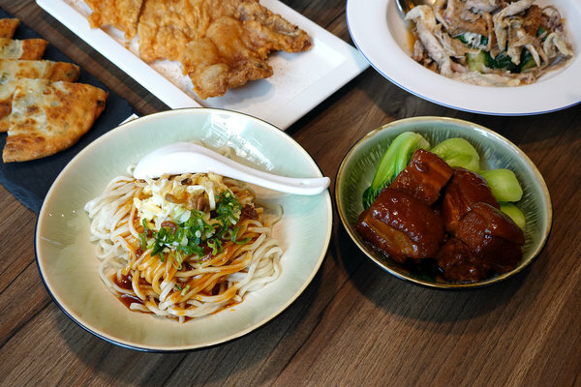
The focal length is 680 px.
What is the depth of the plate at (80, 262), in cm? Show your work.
Edges: (35, 228), (332, 228)
Physical size ≈ 22.3 cm
Size in pixels = 332 − 35 = 297 px
Depth = focal length × physical size / size in pixels = 680 × 22.3 / 297 = 51.1 cm
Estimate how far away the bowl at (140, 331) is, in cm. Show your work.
Edges: (36, 228), (333, 228)
Physical size ≈ 22.3 cm
Size in pixels = 333 − 36 = 297 px
Depth = focal length × physical size / size in pixels = 680 × 22.3 / 297 = 51.1 cm
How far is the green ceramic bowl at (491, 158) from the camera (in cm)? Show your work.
Edges: (334, 199), (551, 199)
Physical size ≈ 16.7 cm
Size in pixels = 551 − 334 = 217 px
Depth = focal length × physical size / size in pixels = 680 × 16.7 / 217 = 52.3 cm
